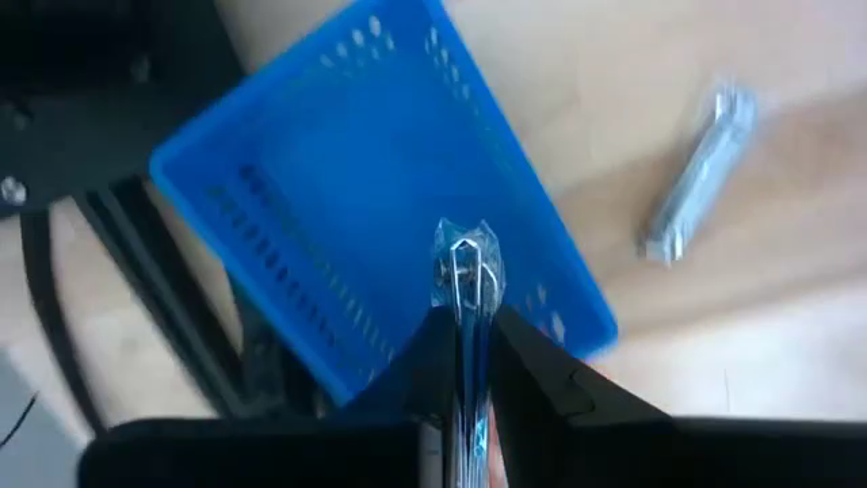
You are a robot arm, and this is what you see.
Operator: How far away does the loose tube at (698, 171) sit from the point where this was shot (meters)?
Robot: Roughly 0.206 m.
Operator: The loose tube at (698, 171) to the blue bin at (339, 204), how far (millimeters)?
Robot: Just about 172 mm.
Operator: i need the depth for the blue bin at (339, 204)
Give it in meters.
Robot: About 0.211 m.
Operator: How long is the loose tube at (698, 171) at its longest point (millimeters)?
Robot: I'd say 88 mm.
